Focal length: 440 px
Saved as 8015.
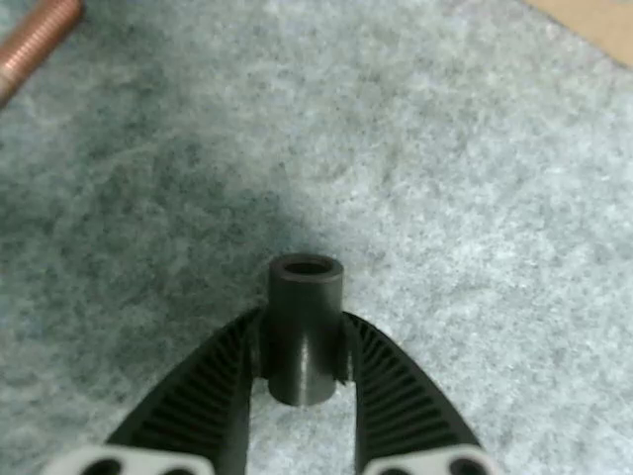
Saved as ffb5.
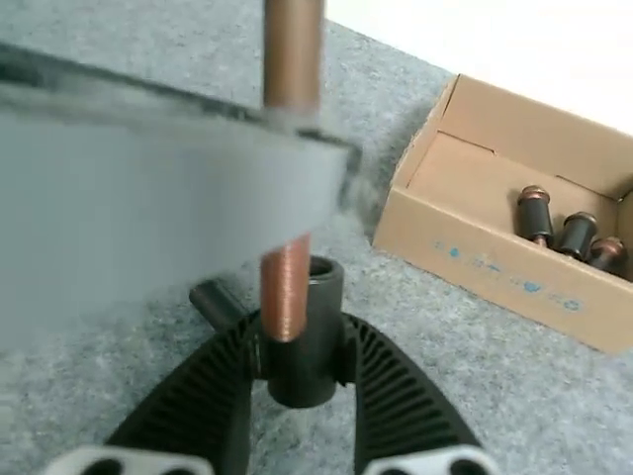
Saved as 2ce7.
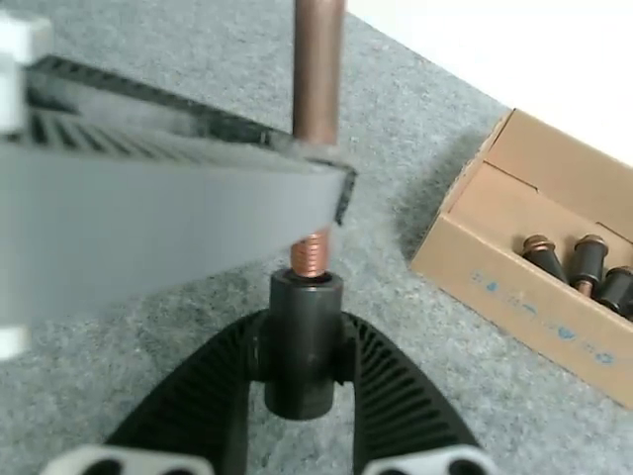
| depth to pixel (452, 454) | 76 mm |
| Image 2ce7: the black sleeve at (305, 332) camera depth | 105 mm |
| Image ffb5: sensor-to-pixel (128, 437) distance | 74 mm |
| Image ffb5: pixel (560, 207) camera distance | 329 mm |
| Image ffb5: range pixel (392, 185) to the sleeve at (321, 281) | 146 mm |
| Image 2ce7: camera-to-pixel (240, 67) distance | 385 mm |
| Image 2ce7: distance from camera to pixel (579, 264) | 298 mm |
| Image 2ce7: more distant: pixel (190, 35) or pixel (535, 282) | pixel (190, 35) |
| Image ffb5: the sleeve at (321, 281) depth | 102 mm |
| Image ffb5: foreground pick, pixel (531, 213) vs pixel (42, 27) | pixel (531, 213) |
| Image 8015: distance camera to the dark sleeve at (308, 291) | 102 mm |
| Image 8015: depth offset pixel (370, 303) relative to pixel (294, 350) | 28 mm |
